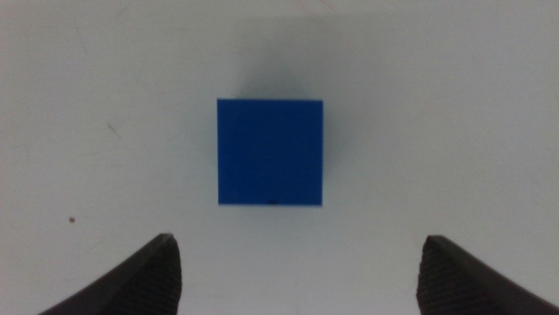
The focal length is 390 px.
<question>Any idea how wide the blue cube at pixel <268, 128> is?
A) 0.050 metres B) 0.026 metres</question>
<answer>A) 0.050 metres</answer>
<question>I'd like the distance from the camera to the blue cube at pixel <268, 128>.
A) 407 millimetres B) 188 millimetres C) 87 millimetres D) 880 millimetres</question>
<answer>B) 188 millimetres</answer>
